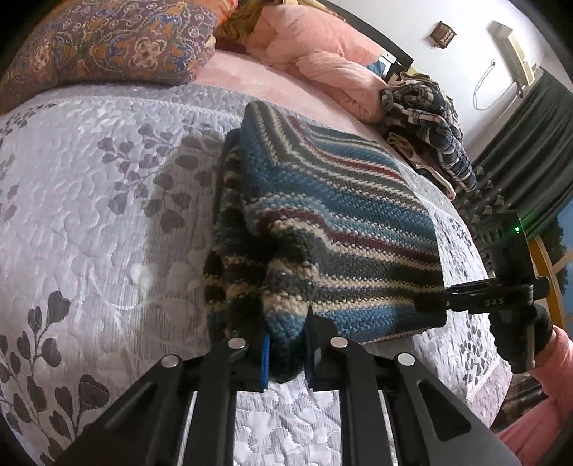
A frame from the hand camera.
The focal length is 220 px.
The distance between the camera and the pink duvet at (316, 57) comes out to fifty-nine centimetres.
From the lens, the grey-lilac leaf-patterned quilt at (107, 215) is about fourteen centimetres away.
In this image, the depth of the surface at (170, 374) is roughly six centimetres.
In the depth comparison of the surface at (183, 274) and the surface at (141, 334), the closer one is the surface at (141, 334).
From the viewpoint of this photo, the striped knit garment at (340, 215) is sixteen centimetres away.
